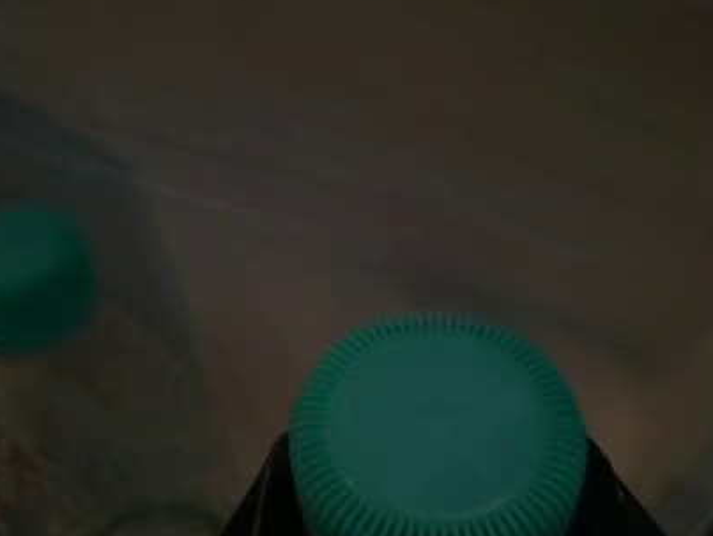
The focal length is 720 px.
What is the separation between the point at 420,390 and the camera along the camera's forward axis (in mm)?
75

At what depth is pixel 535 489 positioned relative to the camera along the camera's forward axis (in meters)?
0.069

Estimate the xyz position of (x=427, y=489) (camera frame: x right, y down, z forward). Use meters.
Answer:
(0.007, 0.021, 0.068)

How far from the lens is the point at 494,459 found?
0.070 m

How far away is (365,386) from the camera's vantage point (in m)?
0.075

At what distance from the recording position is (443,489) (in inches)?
2.67

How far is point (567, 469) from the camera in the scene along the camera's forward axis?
0.071m

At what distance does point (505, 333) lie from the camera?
8.2cm

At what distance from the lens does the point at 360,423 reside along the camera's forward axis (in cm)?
7.3

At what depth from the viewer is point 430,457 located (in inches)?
2.76
